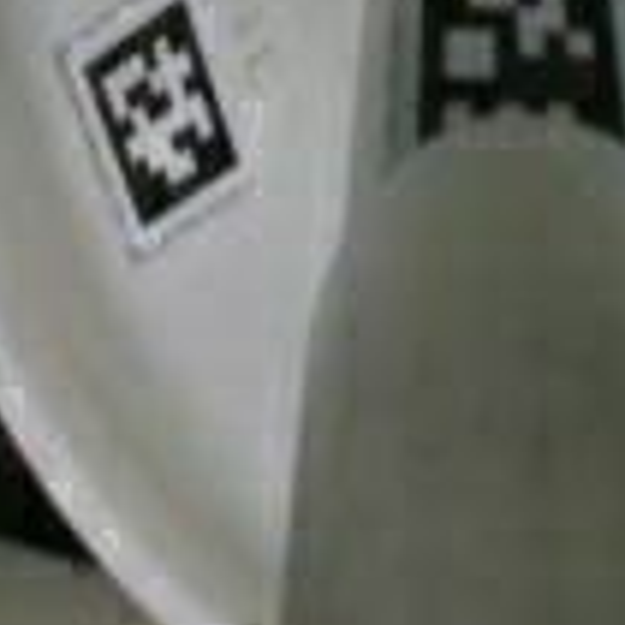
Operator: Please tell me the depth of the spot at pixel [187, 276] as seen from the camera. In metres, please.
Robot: From the lens, the spot at pixel [187, 276] is about 0.177 metres away.
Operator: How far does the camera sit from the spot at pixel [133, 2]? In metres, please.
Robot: The distance from the camera to the spot at pixel [133, 2] is 0.162 metres.
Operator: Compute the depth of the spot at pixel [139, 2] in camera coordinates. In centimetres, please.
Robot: The z-distance from the camera to the spot at pixel [139, 2] is 16.2 centimetres.
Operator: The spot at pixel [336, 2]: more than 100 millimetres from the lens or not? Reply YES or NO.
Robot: YES
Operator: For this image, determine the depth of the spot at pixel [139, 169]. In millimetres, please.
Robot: Along the camera's viewing axis, the spot at pixel [139, 169] is 171 millimetres out.
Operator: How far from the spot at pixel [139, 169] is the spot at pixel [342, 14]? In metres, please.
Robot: From the spot at pixel [342, 14] to the spot at pixel [139, 169] it is 0.039 metres.
